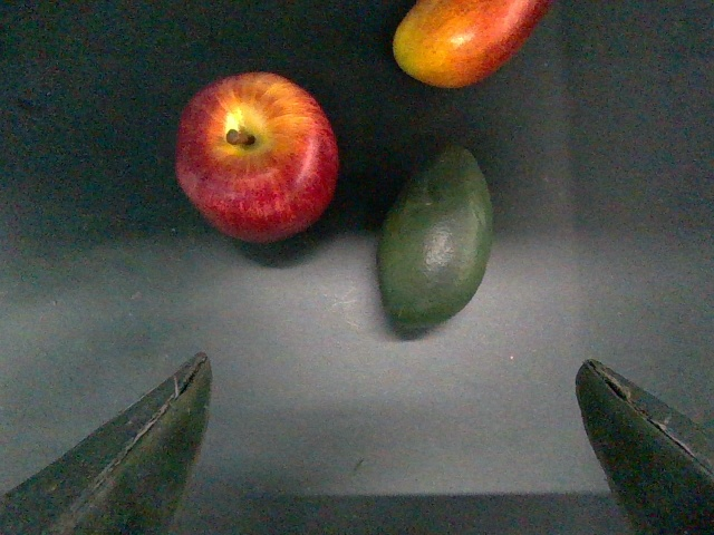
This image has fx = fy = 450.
If this photo were flipped top-to-bottom, would the apple @ (258,156) be to the right or left of the dark green fruit @ (435,239)?
A: right B: left
B
A graduated filter darkens the photo progressively toward its top edge. Which of the dark green fruit @ (435,239) or the apple @ (258,156) gets darkened more?
A: the dark green fruit B: the apple
B
Suppose a calibration error shifted a marker from the apple @ (258,156) to the orange-red fruit @ (469,38). In which direction is the shift, left or right?
A: left B: right
B
If the robot collected items in top-down order as shown in the photo, which of the orange-red fruit @ (469,38) or the apple @ (258,156) would be collected earlier?
A: the apple B: the orange-red fruit
B
In a coordinate system for this image where y increases upward, would the orange-red fruit @ (469,38) get a lower y value than the dark green fruit @ (435,239)?
A: yes B: no
B
